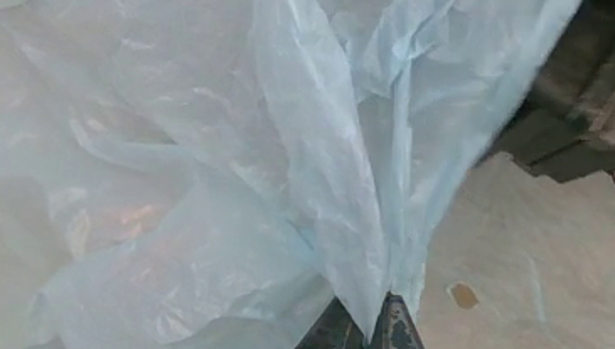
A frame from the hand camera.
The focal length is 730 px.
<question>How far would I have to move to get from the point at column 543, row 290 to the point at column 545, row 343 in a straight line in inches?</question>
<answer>About 0.9 inches.</answer>
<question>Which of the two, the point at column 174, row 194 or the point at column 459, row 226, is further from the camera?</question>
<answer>The point at column 459, row 226.</answer>
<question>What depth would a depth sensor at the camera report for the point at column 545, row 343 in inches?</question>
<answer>About 11.5 inches.</answer>
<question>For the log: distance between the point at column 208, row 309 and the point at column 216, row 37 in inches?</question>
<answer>About 3.5 inches.</answer>
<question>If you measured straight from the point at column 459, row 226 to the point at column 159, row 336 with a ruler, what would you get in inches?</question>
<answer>About 4.9 inches.</answer>
